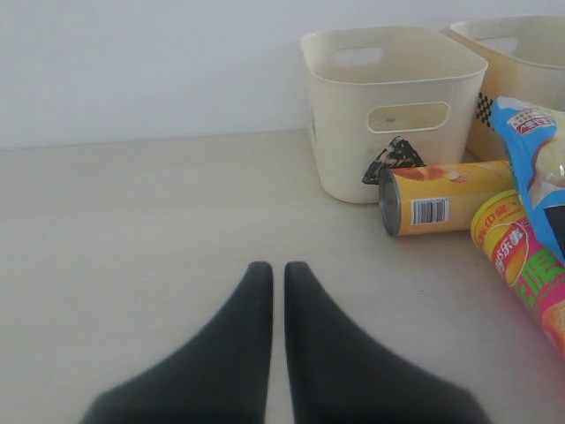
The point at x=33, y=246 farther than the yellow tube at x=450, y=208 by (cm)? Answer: 6.1 cm
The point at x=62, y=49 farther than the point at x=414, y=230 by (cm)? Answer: 17.8 cm
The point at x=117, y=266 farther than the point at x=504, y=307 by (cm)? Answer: 7.1 cm
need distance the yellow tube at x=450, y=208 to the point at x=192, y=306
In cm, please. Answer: 25.1 cm
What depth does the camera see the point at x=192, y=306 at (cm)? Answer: 38.1 cm
